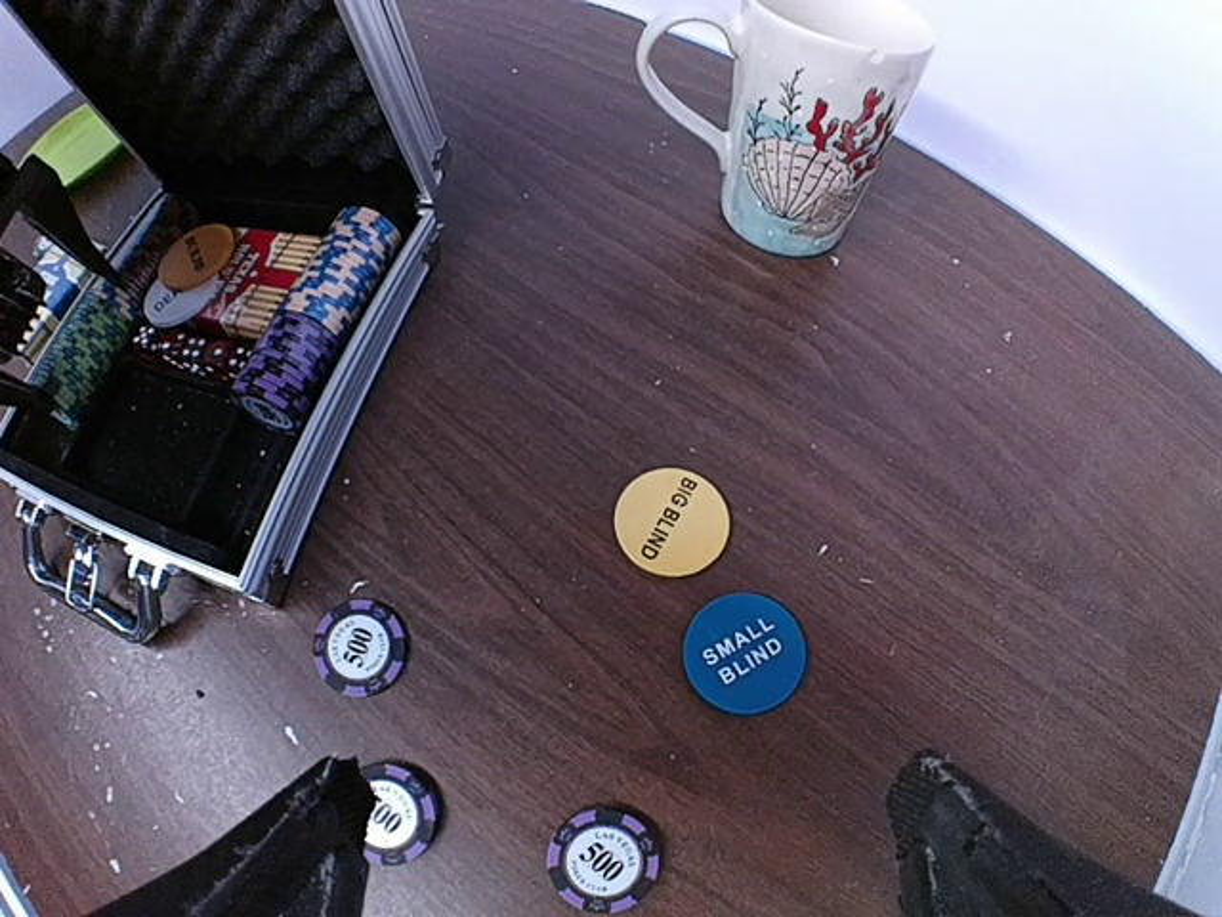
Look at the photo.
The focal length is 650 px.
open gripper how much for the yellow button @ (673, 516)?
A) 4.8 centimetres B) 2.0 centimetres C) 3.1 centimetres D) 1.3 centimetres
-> A) 4.8 centimetres
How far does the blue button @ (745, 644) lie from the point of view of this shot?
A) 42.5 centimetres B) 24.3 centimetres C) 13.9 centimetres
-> B) 24.3 centimetres
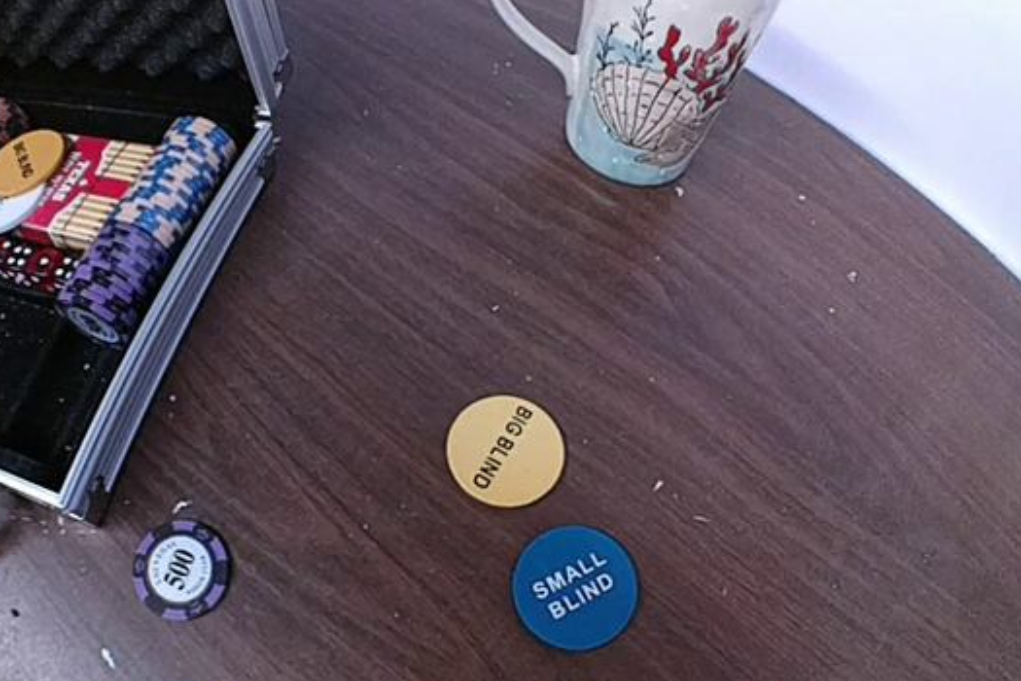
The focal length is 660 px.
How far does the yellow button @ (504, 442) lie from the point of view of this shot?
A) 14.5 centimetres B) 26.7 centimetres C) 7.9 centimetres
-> B) 26.7 centimetres
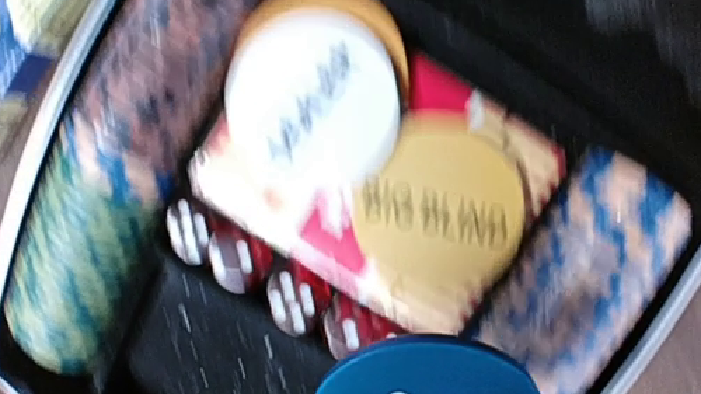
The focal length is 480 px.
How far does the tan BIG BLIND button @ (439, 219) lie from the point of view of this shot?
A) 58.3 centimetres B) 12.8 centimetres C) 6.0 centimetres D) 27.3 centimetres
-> B) 12.8 centimetres
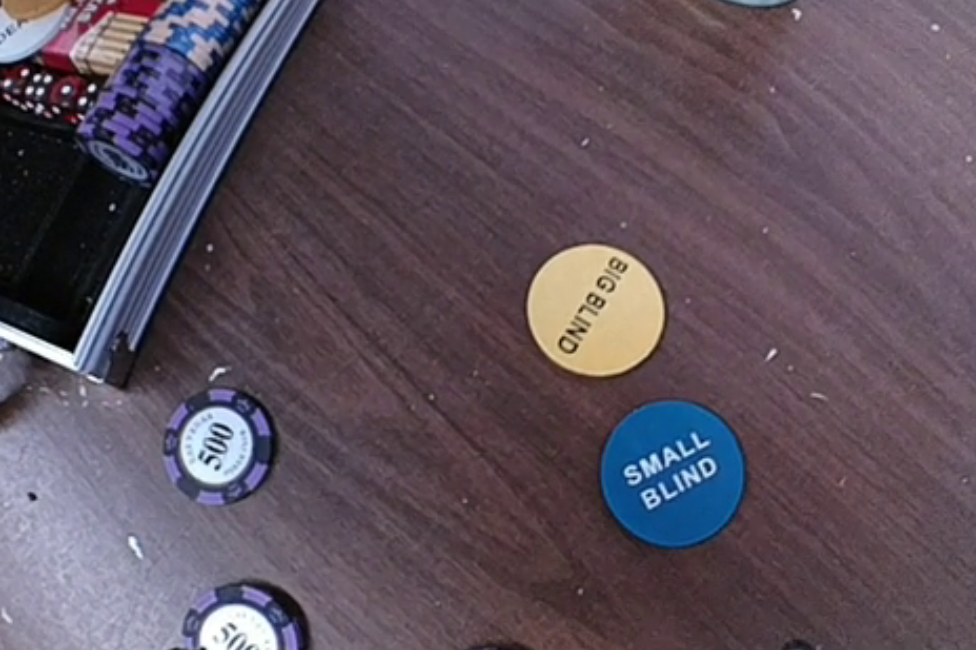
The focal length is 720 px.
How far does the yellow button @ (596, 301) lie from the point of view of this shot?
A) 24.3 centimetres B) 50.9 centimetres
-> A) 24.3 centimetres
